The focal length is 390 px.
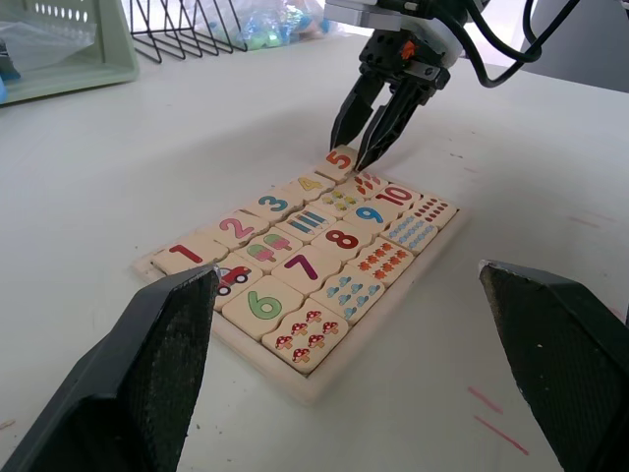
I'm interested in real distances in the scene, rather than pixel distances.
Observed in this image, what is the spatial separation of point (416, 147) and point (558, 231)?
0.150m

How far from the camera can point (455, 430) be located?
0.155m

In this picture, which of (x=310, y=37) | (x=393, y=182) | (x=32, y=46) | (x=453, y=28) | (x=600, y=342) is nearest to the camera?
(x=600, y=342)

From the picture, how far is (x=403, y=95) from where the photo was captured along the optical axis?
0.936ft

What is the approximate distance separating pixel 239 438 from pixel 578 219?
0.289 meters

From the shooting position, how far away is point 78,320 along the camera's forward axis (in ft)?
0.592

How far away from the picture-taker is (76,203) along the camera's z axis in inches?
10.02

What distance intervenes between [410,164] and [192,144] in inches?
7.67

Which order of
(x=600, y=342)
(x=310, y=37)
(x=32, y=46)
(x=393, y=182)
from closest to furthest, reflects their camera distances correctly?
1. (x=600, y=342)
2. (x=393, y=182)
3. (x=32, y=46)
4. (x=310, y=37)

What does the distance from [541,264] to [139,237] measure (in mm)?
252

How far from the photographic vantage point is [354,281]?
21.3 cm

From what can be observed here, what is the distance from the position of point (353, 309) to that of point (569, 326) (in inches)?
5.26

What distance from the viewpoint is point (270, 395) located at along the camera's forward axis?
6.30 inches

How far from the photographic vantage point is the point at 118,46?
47.4 centimetres

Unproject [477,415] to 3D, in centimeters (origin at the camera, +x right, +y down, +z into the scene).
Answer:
(6.9, 7.6, 16.1)

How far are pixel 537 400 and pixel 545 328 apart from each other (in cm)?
1.6

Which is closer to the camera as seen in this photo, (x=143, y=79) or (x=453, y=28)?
(x=453, y=28)

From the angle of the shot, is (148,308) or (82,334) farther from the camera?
(82,334)

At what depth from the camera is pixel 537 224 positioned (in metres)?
0.285

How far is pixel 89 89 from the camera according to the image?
43.0 cm

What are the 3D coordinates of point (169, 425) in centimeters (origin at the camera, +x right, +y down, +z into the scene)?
(-2.6, 3.4, 6.9)

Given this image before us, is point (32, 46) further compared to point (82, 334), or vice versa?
point (32, 46)

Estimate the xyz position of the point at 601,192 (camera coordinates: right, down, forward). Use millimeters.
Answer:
(252, -37, 334)
